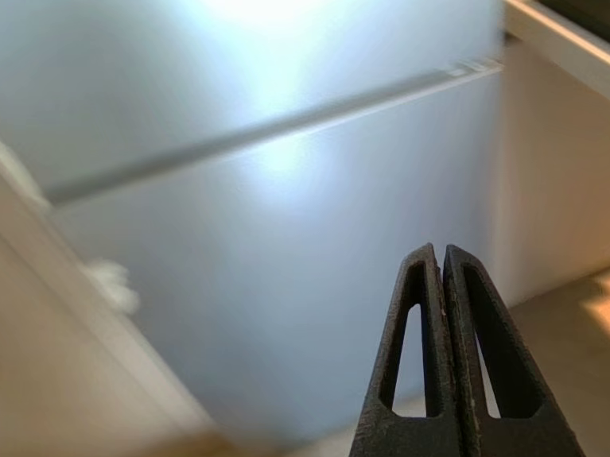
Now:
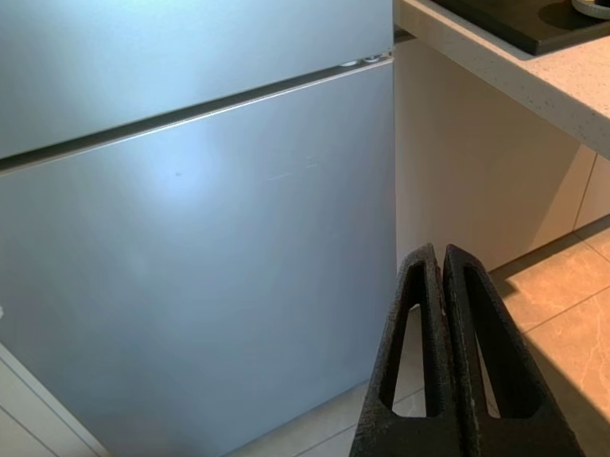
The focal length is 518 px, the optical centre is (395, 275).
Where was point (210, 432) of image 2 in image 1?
[305, 415]
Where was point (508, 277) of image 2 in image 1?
[608, 281]
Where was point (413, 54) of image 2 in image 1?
[521, 60]
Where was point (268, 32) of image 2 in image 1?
[378, 44]
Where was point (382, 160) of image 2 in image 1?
[482, 165]
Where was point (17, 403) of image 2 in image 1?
[144, 375]
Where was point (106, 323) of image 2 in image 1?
[221, 311]
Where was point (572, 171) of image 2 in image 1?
out of view
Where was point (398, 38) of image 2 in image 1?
[507, 42]
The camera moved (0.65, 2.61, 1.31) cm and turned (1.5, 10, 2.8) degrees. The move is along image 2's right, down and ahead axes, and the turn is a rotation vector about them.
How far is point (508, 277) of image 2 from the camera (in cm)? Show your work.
Same point in image 1: (608, 281)
Lens distortion: small
With the camera's turn undone = (608, 281) rotated by (-1.5, -10, -2.8) degrees = (509, 286)
Parallax in y = 286 - 277 = 9 px, too small to triangulate
Depth ≈ 150.0 cm
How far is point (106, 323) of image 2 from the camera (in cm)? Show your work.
Same point in image 1: (221, 311)
Lens distortion: small
With the camera's turn undone = (221, 311) rotated by (-1.5, -10, -2.8) degrees = (115, 340)
Parallax in y = 340 - 323 = 17 px
Pixels from centre = 340 - 275 = 65 px
Depth = (focal length * move down - pixels from centre * move ahead) / parallax = (518 * 2.61 - 65 * 1.31) / 17 = (1351.98 - 85.15) / 17 = 1266.83 / 17 = 74.5 cm
